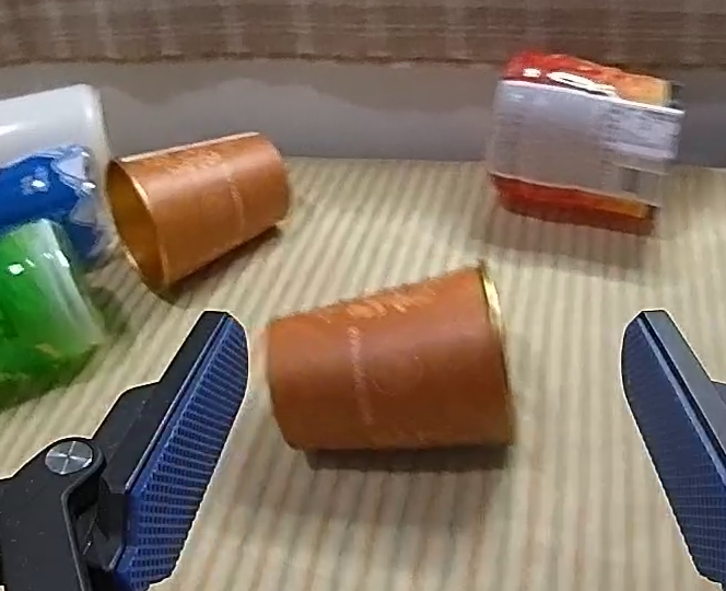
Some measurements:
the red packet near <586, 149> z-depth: 31.2 centimeters
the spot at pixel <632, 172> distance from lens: 30.8 centimeters
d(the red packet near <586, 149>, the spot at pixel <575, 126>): 1.3 centimeters
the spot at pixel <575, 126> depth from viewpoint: 31.1 centimeters
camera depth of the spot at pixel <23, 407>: 29.1 centimeters
